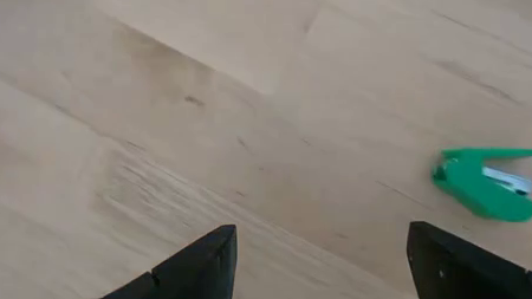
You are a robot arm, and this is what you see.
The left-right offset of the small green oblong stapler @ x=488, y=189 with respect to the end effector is 6.9 centimeters to the right.
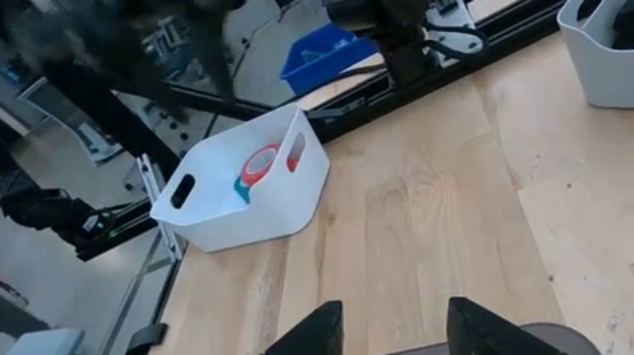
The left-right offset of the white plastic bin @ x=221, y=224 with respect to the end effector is 15.7 centimeters to the left.
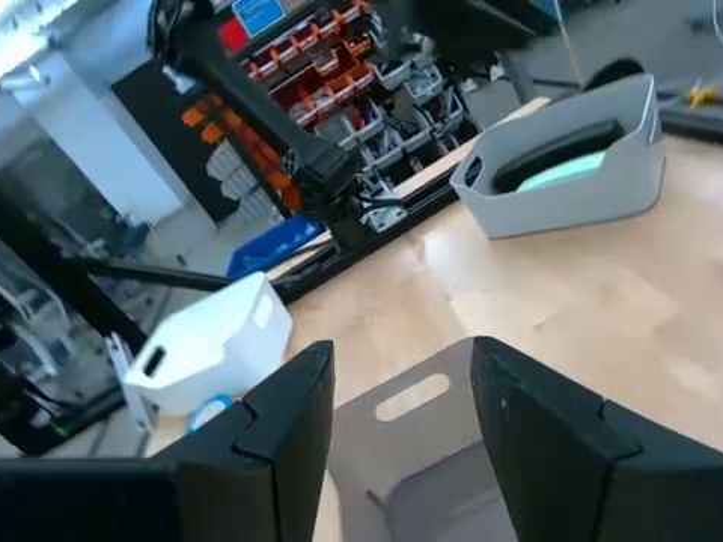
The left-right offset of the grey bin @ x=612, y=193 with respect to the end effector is 22.7 centimeters to the right.
